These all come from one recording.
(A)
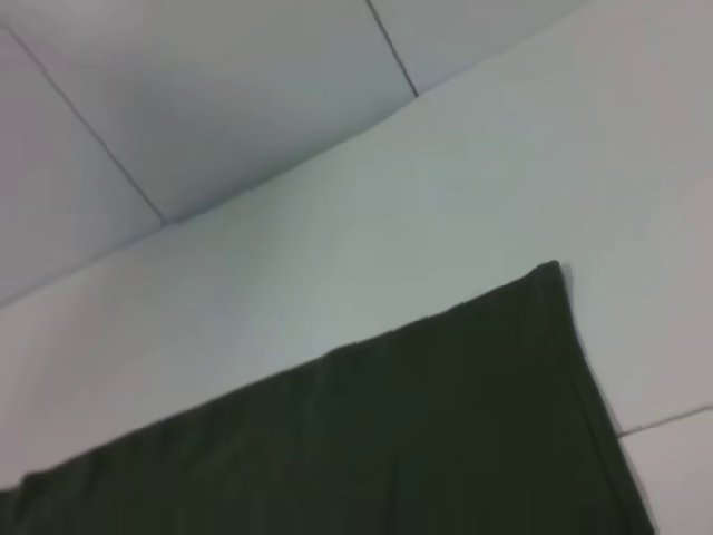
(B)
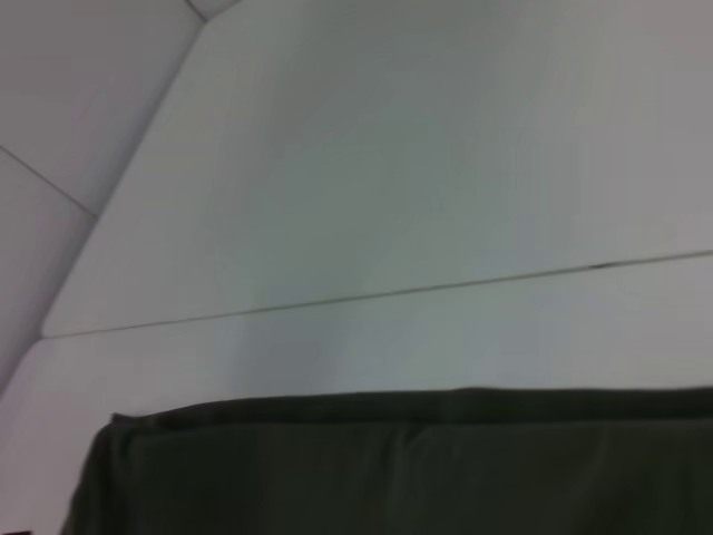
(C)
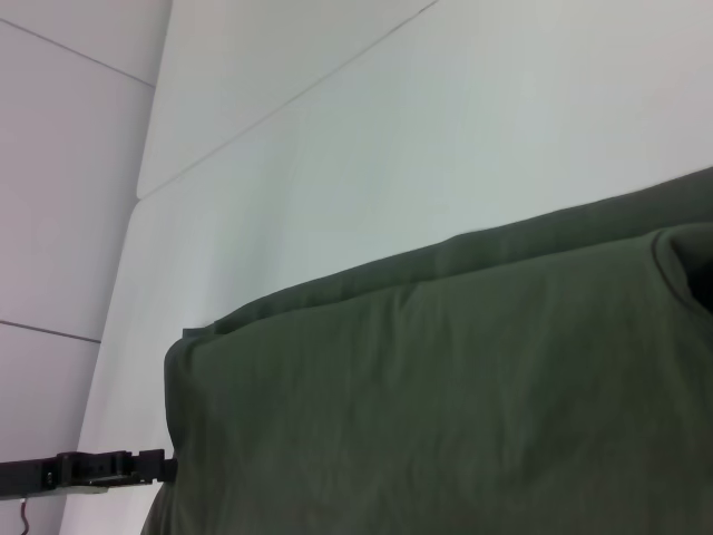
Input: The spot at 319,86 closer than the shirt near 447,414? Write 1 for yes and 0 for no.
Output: 0
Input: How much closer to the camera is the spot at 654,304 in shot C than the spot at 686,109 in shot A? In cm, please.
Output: 23.7
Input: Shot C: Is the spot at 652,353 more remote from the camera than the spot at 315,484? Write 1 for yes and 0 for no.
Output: 0
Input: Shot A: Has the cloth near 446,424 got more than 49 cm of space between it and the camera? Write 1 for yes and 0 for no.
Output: 0
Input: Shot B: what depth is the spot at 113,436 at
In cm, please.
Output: 52.9
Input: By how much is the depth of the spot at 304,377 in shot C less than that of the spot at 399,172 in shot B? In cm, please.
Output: 8.4
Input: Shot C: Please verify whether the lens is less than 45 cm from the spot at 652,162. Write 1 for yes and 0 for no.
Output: 1
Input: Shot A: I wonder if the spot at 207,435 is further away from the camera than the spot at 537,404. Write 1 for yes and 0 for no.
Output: 1
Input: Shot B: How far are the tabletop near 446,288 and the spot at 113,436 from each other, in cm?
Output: 28.6
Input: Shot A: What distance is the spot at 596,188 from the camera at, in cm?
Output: 49.3
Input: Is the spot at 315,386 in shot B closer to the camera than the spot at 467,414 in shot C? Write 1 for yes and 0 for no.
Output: 0
